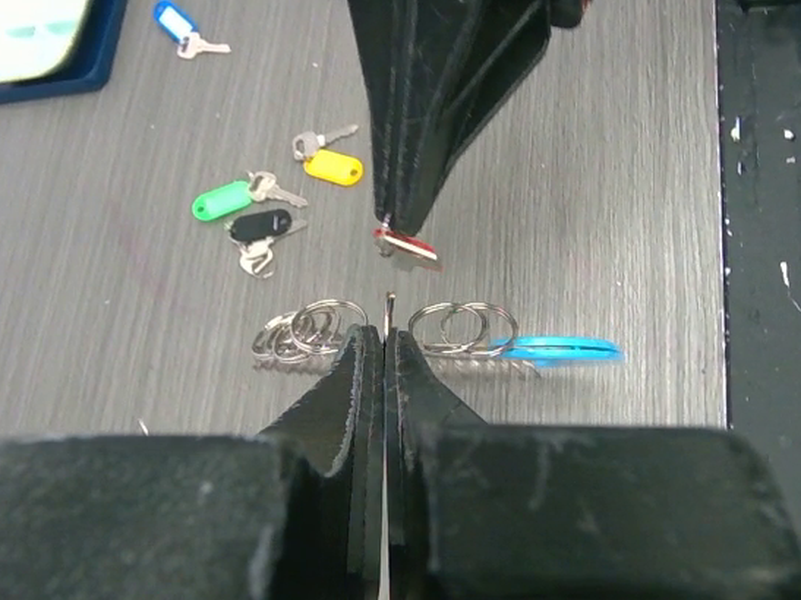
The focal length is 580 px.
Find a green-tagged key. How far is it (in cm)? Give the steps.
Pixel: (229, 199)
Edge pixels: (194, 211), (249, 192)
Size in pixels = sqrt((249 - 194)^2 + (211 - 192)^2) = 58 px
Actual size: about 4.6 cm
Depth = focal length * actual size / size in pixels = 580 * 4.6 / 58 = 46.0 cm
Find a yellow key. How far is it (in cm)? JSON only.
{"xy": [333, 167], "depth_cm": 42.1}
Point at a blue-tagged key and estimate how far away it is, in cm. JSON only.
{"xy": [170, 18], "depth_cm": 50.1}
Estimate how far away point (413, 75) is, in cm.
14.9
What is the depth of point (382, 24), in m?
0.145
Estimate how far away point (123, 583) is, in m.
0.029
